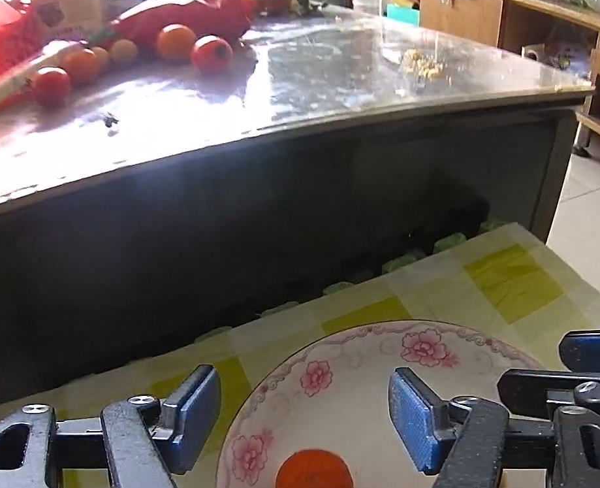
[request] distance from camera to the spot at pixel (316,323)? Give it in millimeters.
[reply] 300 millimeters
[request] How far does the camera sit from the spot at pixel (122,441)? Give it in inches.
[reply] 3.3 inches
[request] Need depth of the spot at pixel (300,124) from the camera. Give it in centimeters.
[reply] 23.4 centimeters
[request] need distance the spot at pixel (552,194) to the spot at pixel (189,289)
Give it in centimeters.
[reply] 31.3 centimeters
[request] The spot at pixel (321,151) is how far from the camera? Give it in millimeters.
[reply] 254 millimeters
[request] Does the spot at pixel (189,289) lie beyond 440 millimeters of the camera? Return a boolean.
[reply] false
